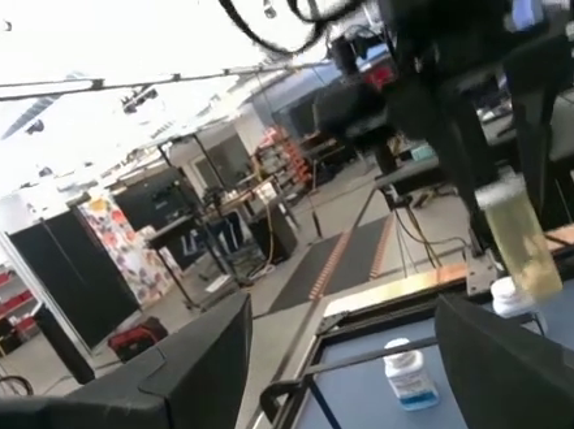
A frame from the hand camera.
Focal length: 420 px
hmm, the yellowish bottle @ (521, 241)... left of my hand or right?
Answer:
Right
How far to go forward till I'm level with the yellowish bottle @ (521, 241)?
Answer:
4.3 inches
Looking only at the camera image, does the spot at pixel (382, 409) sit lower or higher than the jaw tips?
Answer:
Lower
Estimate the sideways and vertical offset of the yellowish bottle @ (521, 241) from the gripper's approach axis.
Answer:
Right 4.0 inches, down 0.8 inches
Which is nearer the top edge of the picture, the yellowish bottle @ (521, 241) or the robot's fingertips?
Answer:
The yellowish bottle @ (521, 241)
